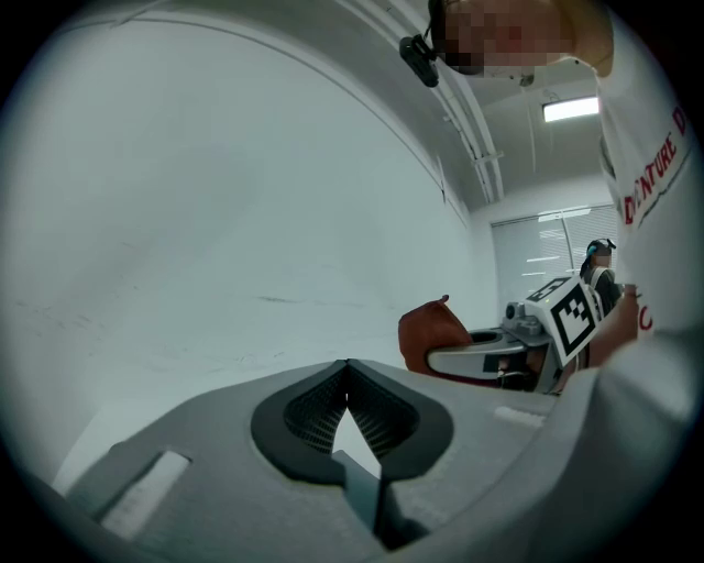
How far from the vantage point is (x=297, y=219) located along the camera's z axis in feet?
1.416

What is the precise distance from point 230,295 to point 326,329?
0.865 ft

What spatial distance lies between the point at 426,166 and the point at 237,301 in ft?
5.289

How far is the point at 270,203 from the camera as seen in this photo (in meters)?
0.382

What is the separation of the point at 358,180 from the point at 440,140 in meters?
2.304

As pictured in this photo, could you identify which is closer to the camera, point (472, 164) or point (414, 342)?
point (414, 342)

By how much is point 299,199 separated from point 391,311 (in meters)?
0.531

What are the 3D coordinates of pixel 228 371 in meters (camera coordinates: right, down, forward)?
(-0.269, 0.200, 0.286)

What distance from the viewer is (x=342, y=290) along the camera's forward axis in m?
0.513

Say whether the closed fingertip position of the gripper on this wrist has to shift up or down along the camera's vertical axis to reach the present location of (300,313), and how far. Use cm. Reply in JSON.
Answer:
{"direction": "down", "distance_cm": 3.6}

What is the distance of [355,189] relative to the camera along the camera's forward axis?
59.6 cm

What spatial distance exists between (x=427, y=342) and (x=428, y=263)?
897 millimetres

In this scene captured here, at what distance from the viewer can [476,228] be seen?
223.7 cm

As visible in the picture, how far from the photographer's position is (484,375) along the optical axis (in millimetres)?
124

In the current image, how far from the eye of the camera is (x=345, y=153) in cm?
58.0

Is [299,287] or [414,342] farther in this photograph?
[299,287]

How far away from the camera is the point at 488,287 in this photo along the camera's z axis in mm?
1958

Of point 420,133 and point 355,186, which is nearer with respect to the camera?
point 355,186

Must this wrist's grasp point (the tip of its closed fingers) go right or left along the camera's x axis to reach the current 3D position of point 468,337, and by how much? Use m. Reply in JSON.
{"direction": "right", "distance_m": 0.128}

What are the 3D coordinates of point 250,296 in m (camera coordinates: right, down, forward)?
(-0.228, 0.037, 0.339)

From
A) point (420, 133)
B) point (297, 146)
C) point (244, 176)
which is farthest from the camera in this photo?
point (420, 133)

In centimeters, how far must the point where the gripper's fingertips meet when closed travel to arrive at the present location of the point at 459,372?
11.5

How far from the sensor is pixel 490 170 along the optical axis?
1.681 meters

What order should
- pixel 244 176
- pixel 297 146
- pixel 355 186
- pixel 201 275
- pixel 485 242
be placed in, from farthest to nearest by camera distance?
pixel 485 242, pixel 355 186, pixel 297 146, pixel 244 176, pixel 201 275

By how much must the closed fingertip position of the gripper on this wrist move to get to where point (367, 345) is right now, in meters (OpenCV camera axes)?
(0.050, 0.182, 0.454)

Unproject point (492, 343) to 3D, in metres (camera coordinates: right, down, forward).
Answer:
(0.148, 0.068, 0.138)

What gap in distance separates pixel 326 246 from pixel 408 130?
59.79 inches
